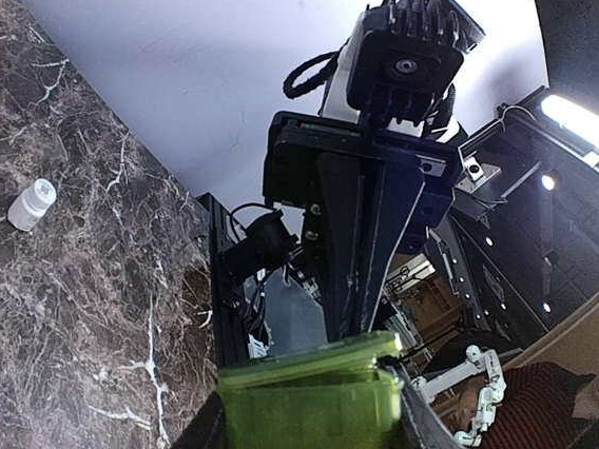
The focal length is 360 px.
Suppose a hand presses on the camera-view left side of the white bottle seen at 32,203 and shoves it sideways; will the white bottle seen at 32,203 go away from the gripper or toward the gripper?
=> toward the gripper
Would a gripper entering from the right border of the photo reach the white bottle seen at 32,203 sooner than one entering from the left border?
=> no
